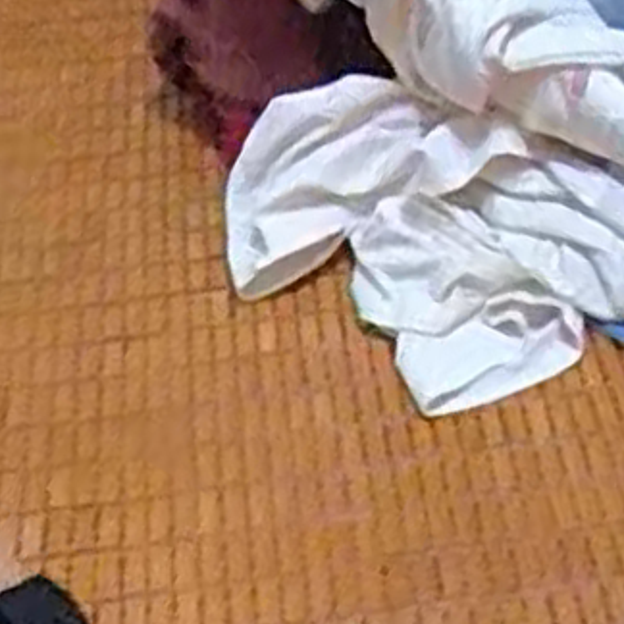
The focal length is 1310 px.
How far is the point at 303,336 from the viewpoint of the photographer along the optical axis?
0.840 meters

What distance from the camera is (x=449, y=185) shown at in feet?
2.813

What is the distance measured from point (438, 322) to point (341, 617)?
0.213 meters

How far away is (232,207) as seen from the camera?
88.1 cm

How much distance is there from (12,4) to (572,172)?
594 mm

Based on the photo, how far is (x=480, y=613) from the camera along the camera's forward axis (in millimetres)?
688

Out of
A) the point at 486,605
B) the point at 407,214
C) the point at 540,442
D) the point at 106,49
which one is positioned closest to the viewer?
the point at 486,605

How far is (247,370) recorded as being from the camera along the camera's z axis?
2.717 ft

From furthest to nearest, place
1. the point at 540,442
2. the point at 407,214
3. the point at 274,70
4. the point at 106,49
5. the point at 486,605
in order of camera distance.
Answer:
the point at 106,49, the point at 274,70, the point at 407,214, the point at 540,442, the point at 486,605

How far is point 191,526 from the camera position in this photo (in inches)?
28.96

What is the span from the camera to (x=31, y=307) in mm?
879

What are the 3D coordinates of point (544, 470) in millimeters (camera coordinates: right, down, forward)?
(134, 92, 754)

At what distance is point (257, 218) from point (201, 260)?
0.055 meters

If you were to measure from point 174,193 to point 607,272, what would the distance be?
0.322 meters

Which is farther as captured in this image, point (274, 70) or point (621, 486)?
point (274, 70)

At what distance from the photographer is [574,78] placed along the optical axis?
0.833 metres

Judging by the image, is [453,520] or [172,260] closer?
[453,520]

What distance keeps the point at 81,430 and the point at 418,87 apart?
1.044ft

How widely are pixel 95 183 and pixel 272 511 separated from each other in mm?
336

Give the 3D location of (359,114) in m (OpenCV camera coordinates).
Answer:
(0.032, -0.131, 0.866)

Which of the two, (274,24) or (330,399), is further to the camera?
(274,24)

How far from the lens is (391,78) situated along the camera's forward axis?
897 mm

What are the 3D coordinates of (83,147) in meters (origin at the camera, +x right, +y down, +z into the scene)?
(-0.170, -0.124, 0.991)
